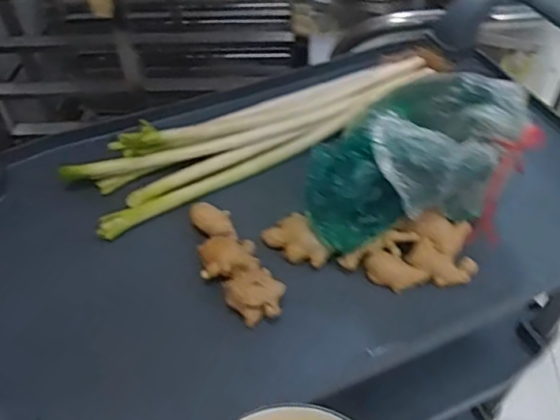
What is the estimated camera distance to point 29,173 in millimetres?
763

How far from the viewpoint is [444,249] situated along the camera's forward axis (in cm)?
66.2

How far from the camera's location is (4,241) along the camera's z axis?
0.68m

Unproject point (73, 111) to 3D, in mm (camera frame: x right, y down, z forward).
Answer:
(-573, -273, 1523)

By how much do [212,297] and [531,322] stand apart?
592mm

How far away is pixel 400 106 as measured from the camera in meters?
0.77

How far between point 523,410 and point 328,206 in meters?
1.00

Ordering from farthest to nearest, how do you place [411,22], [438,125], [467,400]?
[411,22]
[467,400]
[438,125]

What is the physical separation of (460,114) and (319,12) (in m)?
1.99

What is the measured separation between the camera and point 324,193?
0.64m

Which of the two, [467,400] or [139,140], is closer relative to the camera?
[139,140]

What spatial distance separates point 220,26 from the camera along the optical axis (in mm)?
1207

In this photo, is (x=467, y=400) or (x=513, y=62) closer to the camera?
(x=467, y=400)

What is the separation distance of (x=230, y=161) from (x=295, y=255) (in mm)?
188

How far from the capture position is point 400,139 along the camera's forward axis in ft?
2.04

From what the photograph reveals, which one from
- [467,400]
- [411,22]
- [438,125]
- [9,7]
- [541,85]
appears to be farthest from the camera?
[541,85]

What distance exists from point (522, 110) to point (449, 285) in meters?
0.22

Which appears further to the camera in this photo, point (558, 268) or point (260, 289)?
point (558, 268)

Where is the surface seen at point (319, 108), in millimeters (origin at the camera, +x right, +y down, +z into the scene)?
(61, -156, 847)

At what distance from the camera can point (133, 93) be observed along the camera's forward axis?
1055mm

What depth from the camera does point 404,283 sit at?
0.66 metres

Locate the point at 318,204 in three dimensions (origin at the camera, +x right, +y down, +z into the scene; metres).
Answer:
(0.045, -0.006, 0.642)

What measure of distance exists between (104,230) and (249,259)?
19.7 centimetres
